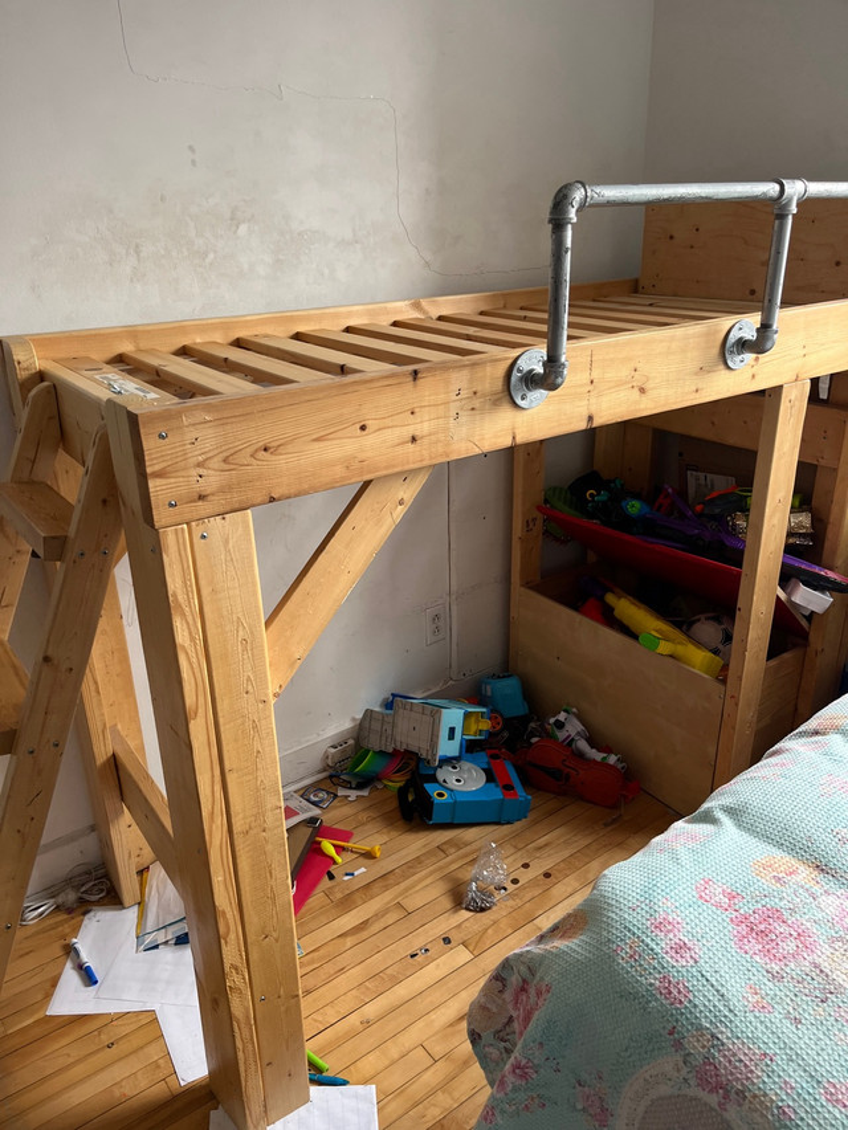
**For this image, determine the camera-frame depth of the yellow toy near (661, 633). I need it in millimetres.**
2803

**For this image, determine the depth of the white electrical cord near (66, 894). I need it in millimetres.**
2567

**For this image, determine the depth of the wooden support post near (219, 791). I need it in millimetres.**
1899

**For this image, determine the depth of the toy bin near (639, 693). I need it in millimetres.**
2798

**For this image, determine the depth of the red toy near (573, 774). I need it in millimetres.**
2823

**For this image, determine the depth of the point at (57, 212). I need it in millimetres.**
2216

